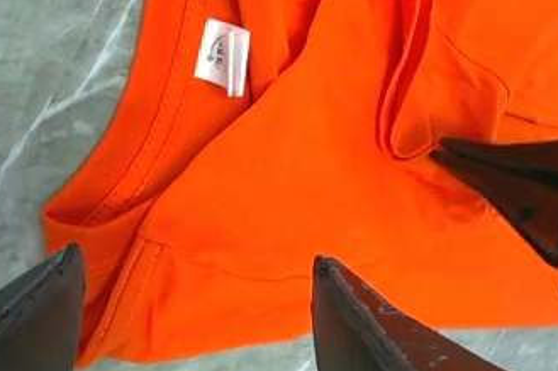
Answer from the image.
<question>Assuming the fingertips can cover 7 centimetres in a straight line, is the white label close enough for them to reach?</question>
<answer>No.</answer>
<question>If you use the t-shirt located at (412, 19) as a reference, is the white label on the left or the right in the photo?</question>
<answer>Left.</answer>
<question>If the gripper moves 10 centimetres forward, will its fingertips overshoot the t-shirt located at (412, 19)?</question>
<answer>No.</answer>
